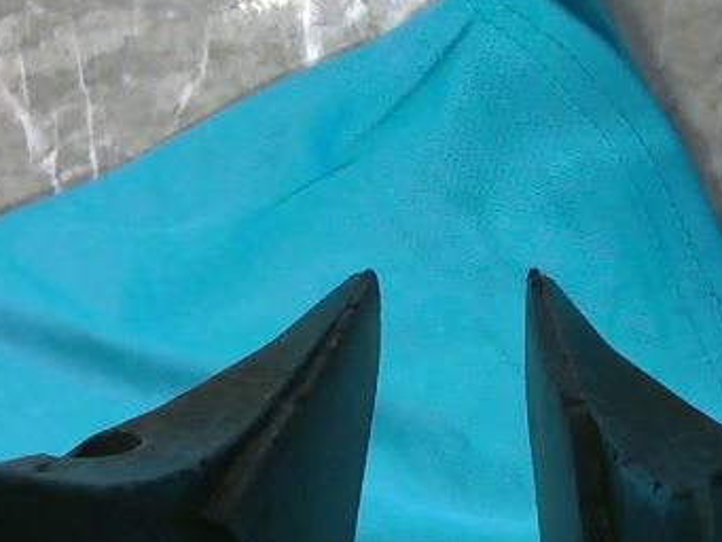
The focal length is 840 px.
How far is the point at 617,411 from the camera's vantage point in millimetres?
84

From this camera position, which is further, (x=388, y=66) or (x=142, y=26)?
(x=142, y=26)

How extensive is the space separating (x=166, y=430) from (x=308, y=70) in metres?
0.139

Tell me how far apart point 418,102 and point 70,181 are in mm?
126

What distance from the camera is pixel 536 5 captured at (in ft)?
0.543

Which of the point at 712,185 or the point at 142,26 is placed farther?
the point at 142,26

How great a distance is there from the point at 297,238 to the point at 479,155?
6.2 centimetres

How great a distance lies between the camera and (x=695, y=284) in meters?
0.181

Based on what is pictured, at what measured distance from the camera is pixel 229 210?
0.241m

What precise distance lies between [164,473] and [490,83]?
13.7cm

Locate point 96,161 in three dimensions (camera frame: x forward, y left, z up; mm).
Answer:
(259, 78, 33)

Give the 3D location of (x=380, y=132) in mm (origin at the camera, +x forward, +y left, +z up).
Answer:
(204, -5, 34)

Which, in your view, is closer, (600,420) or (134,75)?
(600,420)

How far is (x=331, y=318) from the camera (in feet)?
0.401

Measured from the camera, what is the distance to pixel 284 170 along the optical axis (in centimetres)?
22.5

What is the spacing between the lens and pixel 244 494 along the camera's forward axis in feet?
0.244

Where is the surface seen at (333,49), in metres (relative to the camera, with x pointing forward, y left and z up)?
(0.202, 0.007, 0.054)

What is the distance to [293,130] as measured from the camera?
21.7cm

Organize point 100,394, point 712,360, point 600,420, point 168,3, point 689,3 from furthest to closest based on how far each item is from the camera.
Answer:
point 100,394 → point 168,3 → point 712,360 → point 689,3 → point 600,420

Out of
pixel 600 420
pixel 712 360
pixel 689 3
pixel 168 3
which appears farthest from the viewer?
pixel 168 3

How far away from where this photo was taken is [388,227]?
0.216 m

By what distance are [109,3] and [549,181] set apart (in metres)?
0.130

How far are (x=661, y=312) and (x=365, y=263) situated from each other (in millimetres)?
78
